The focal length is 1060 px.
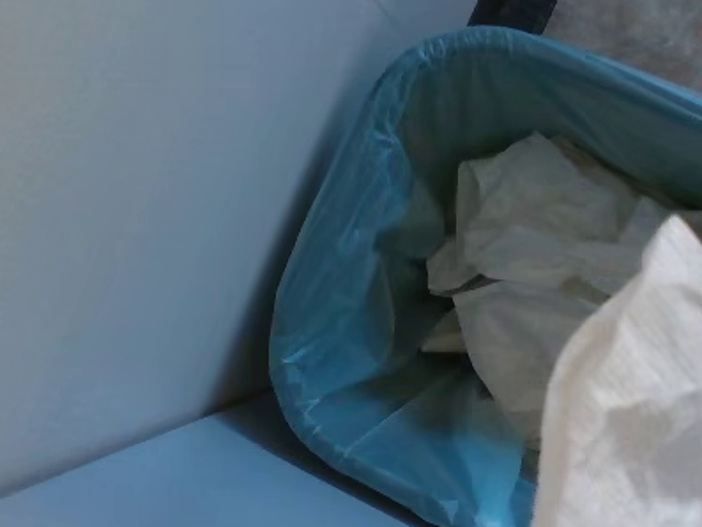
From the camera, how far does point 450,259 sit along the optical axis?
76.2cm

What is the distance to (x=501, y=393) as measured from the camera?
764mm

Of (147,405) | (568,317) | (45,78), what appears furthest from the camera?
(568,317)

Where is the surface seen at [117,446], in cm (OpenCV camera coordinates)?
(-11.0, 8.7, 50.1)

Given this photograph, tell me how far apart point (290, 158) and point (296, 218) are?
2.40 inches

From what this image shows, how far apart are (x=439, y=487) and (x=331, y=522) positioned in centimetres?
8.5

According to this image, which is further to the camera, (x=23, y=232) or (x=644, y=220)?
(x=644, y=220)

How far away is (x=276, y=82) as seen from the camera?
48.7 centimetres

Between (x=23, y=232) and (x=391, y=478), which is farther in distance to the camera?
(x=391, y=478)

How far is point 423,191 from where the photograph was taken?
0.692m

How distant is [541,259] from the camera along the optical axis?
742 millimetres

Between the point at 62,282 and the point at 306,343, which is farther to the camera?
the point at 306,343

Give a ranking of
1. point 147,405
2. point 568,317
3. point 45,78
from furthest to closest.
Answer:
1. point 568,317
2. point 147,405
3. point 45,78

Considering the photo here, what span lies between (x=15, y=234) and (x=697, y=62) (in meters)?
0.738

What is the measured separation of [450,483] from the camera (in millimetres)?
603

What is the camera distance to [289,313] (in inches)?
23.32

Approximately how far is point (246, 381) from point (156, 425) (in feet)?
0.398

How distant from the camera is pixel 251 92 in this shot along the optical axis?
18.33 inches

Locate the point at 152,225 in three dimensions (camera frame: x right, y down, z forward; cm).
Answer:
(-8.0, -1.5, 43.3)

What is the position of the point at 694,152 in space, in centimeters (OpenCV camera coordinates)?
(20.0, -6.4, 61.9)

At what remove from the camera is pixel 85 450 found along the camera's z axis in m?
0.469

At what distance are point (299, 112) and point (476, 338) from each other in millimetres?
291
